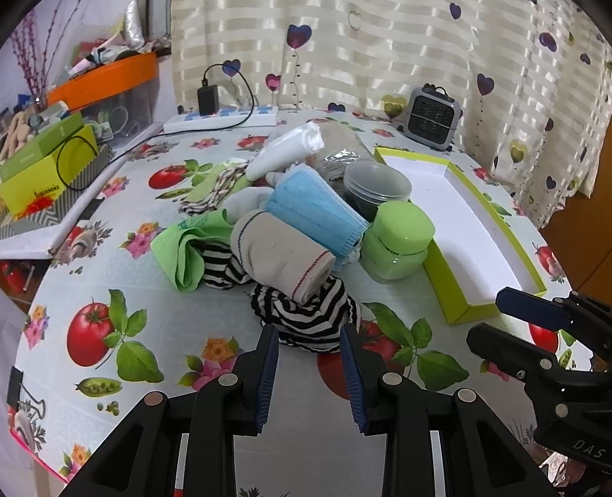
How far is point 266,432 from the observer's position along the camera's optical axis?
0.431ft

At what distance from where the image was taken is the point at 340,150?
0.874 ft

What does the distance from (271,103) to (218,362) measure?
622 mm

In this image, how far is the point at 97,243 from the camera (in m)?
0.233

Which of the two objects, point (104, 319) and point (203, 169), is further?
point (203, 169)

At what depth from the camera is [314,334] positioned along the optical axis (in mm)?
162

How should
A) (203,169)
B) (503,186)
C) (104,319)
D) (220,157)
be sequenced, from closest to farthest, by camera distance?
(104,319), (203,169), (220,157), (503,186)

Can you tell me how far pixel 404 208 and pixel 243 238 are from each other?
0.444 feet

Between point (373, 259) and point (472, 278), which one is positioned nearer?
point (373, 259)

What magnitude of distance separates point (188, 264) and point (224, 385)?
14.2 centimetres

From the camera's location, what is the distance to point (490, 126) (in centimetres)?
49.5

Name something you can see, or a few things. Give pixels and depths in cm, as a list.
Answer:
- green cloth (186, 251): 18.7 cm
- striped cloth (308, 312): 17.0 cm
- blue mask (316, 210): 21.0 cm
- tablecloth (104, 283): 19.7 cm
- rolled beige sock (283, 255): 16.9 cm

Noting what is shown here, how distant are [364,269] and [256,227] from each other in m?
0.111

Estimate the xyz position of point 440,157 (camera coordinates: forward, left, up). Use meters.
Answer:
(0.477, -0.297, 0.209)

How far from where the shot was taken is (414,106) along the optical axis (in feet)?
1.524

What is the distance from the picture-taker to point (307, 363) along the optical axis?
169 mm

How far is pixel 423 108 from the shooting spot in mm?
457

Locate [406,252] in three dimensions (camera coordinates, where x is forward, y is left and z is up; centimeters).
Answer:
(19.1, -8.0, -0.2)
